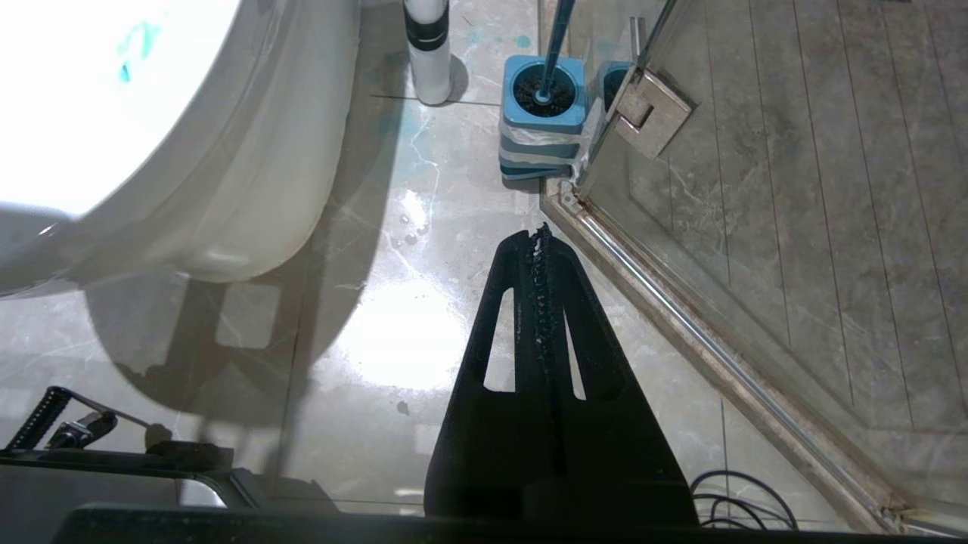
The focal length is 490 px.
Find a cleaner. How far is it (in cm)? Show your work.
Location: (425, 40)
Edge pixels: (409, 52), (449, 51)
Span in the image = √((449 − 409)² + (52 − 51)²) = 40 px
True span ≈ 5.5 cm
Depth = focal length × true span / span in the image = 490 × 5.5 / 40 = 67.4 cm
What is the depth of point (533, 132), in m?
0.602
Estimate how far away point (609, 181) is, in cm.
59.5
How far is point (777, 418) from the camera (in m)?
0.626
